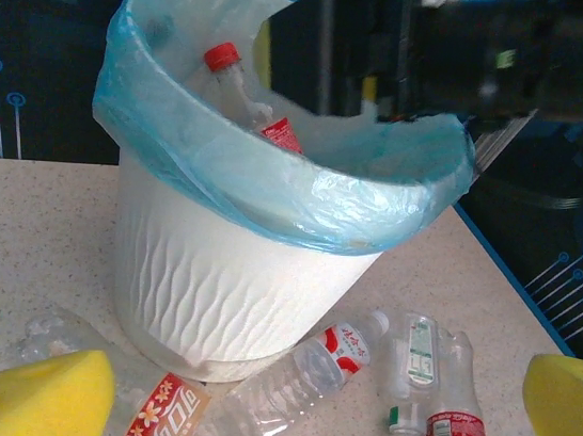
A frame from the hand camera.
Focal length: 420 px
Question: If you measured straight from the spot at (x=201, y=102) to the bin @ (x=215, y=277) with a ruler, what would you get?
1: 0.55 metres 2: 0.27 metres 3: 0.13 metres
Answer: 3

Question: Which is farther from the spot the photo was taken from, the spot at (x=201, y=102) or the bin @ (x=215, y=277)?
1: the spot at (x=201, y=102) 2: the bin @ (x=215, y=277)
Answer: 2

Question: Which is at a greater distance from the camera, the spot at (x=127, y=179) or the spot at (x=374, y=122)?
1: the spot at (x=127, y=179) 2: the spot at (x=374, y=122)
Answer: 2

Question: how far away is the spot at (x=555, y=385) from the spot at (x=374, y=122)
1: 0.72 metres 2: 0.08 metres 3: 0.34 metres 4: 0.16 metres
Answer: 3

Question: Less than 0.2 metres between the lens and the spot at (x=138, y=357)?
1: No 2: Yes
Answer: 1

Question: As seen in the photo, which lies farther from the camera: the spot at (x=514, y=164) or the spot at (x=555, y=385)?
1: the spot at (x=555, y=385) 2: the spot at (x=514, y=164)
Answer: 2

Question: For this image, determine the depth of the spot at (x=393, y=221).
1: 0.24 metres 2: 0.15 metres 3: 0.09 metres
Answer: 1

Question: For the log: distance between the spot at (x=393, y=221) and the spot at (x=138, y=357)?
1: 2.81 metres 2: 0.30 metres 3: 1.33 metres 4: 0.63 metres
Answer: 2

